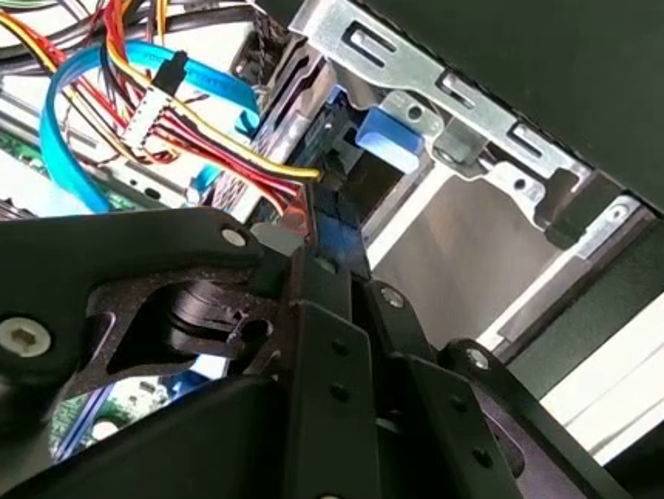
please estimate depth for the spot at pixel [643, 102]
Tell me briefly. Approximately 143 mm.
Depth estimate for the spot at pixel [128, 195], please. Tell me briefly. Somewhere near 317 mm.
I'd like the distance from the camera to the spot at pixel [138, 198]. Tell me briefly. 319 mm, roughly.
What depth would a depth sensor at the camera report for the spot at pixel [258, 102]? Answer in a sentence. It's 223 mm away.
